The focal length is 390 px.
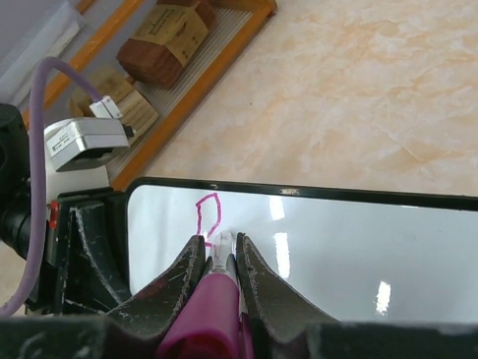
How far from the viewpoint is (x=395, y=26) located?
1.599 ft

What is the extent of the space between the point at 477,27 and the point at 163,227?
412 millimetres

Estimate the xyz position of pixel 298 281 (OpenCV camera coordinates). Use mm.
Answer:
(30, 52, 197)

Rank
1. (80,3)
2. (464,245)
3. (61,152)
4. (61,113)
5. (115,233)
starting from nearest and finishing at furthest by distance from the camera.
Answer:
(464,245) < (61,152) < (115,233) < (61,113) < (80,3)

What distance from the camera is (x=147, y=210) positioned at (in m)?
0.26

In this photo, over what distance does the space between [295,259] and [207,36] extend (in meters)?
0.52

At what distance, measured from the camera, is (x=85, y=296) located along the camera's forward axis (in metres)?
0.28

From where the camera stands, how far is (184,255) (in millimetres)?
122

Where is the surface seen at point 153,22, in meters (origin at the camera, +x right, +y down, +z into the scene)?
(-0.137, -0.253, 0.622)

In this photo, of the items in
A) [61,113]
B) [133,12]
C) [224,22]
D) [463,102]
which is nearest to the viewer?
[463,102]

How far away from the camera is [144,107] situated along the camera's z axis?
0.56m

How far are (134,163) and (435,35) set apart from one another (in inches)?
16.49

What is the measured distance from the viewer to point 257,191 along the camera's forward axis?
0.681 ft

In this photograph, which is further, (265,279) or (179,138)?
(179,138)

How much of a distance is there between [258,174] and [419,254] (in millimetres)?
310

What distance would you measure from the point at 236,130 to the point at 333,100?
132 mm

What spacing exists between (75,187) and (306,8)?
1.509 ft

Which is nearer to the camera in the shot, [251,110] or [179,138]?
[251,110]

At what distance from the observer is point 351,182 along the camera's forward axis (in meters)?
0.40

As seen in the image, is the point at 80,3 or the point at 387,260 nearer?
the point at 387,260

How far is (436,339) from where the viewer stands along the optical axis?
0.109ft

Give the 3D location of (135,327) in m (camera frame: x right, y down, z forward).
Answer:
(-0.019, 0.027, 0.067)

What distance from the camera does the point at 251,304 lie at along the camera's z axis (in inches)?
3.37
